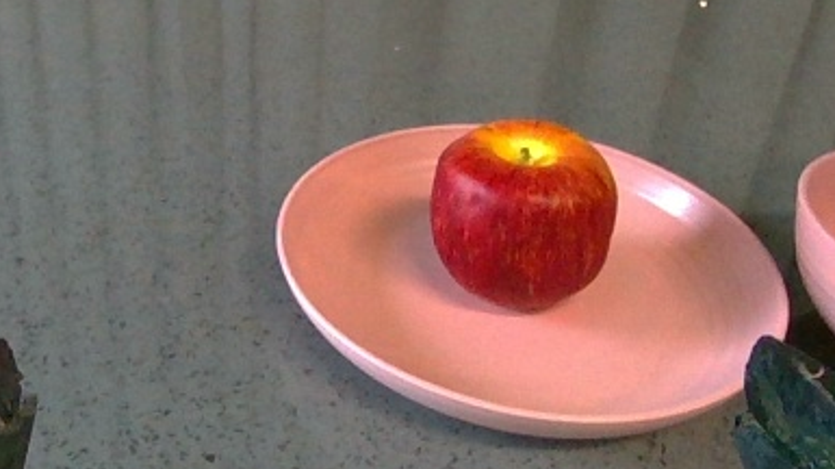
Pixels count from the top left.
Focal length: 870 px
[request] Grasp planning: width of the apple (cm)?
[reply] 6.8 centimeters
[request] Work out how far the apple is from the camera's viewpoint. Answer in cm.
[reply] 30.9 centimeters
